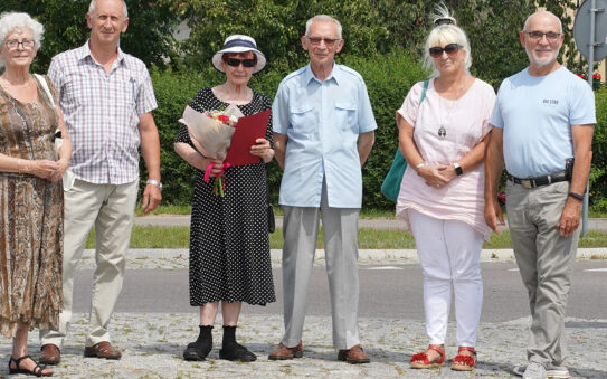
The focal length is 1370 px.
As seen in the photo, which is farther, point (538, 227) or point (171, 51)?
point (171, 51)

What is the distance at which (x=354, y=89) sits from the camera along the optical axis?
27.8 feet

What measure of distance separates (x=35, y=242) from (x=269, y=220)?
5.25 ft

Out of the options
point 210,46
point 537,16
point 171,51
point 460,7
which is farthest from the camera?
point 171,51

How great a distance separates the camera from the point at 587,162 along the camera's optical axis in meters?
7.81

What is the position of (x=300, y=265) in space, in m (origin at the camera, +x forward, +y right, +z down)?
(8.51, -0.02, 0.47)

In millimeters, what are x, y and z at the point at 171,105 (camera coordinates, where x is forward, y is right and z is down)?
(24946, -2394, -1522)

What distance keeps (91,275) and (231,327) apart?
22.8 feet

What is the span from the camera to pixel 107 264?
8591 mm

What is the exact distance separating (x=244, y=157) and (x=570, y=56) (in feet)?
83.0

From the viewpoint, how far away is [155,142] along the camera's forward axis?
28.0 feet

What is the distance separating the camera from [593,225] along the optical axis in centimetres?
2123

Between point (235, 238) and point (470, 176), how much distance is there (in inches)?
59.2

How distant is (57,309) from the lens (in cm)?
783

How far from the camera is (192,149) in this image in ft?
28.0

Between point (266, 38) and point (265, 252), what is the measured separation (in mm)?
18284

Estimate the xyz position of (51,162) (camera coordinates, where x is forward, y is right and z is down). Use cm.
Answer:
(767, -140, -15)

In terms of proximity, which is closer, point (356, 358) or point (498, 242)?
point (356, 358)

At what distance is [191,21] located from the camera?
30.0 m

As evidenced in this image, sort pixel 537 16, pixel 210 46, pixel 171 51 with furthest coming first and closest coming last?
1. pixel 171 51
2. pixel 210 46
3. pixel 537 16

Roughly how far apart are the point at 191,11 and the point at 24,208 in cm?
2172

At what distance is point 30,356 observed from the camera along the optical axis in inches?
326

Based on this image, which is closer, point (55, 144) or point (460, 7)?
point (55, 144)
